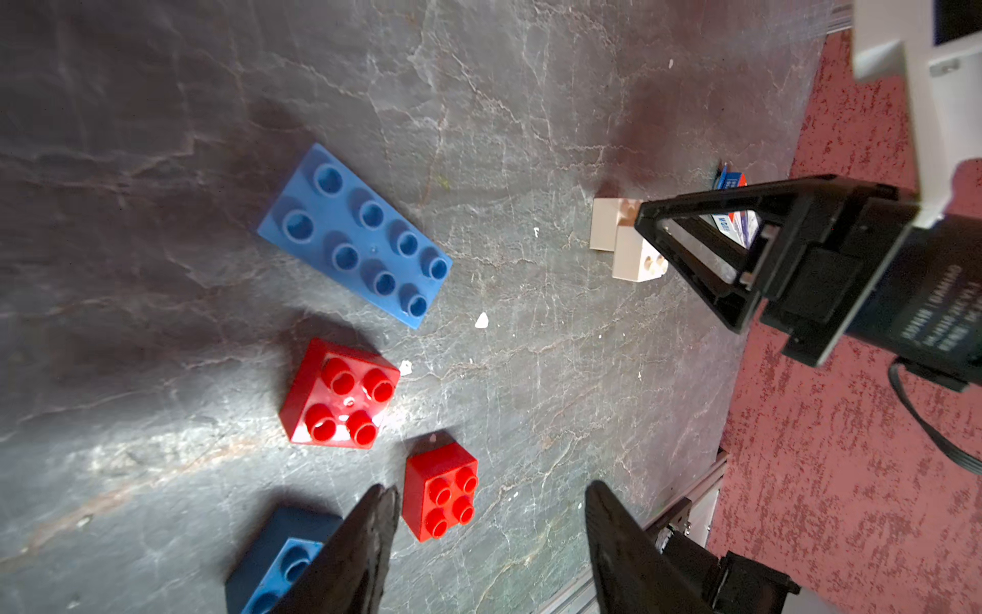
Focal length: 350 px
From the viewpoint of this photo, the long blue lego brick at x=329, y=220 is 11 cm away.
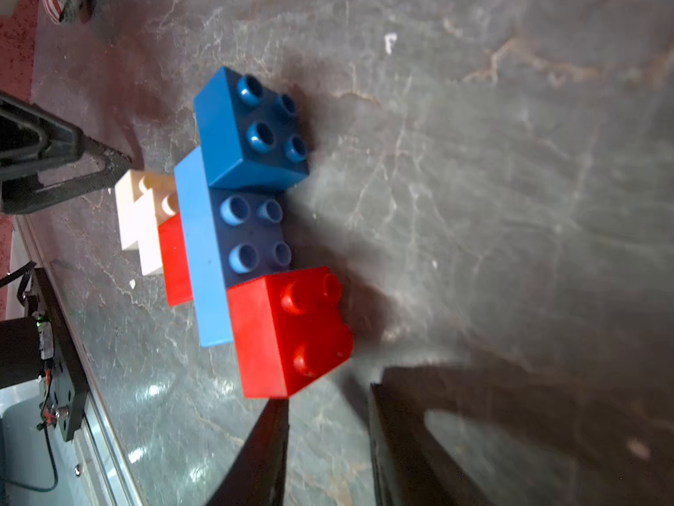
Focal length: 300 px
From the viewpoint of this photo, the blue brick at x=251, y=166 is 9 cm away.
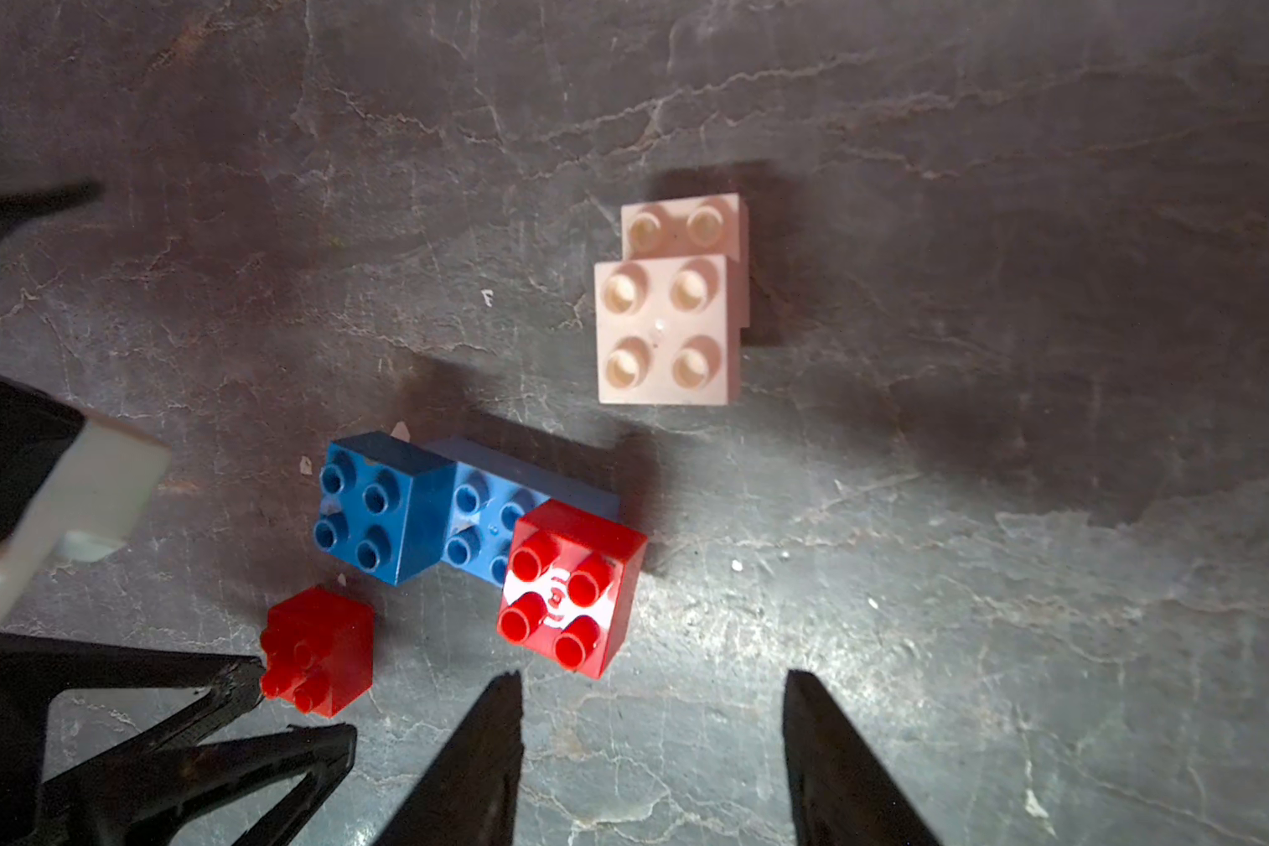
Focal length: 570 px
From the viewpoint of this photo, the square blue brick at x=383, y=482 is 16 cm away.
